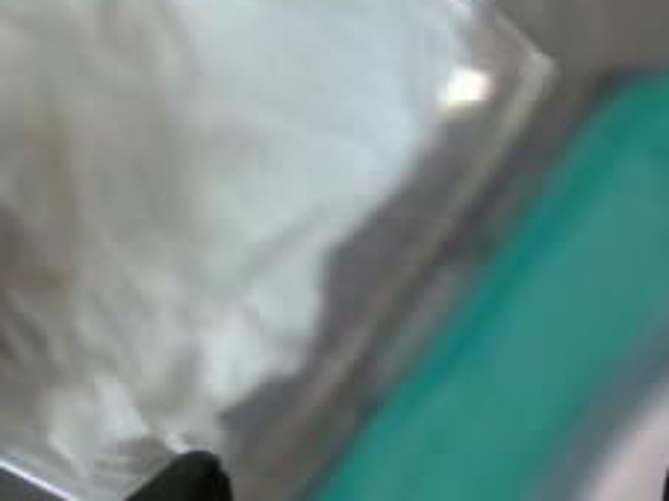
0.6 m — is point <387, 487> closer than that to the camera? Reply YES or NO.
YES
Next: point <22, 134> or point <201, 405>, which is closer to the camera?
point <22, 134>
Need depth of point <278, 408> from the camera. Give it in m. Round it.
0.25 m
